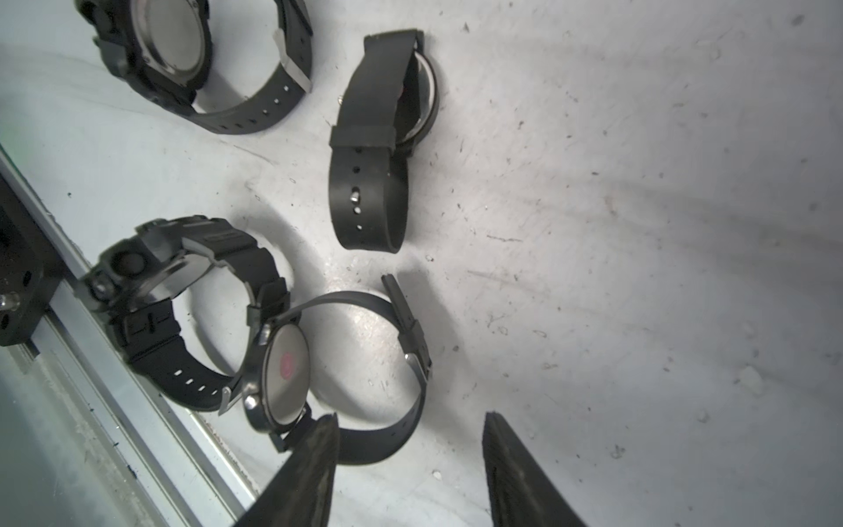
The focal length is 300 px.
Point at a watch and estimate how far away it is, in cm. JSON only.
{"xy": [390, 99], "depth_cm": 10.0}
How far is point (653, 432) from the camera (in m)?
0.104
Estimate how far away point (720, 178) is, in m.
0.098
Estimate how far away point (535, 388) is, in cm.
11.4
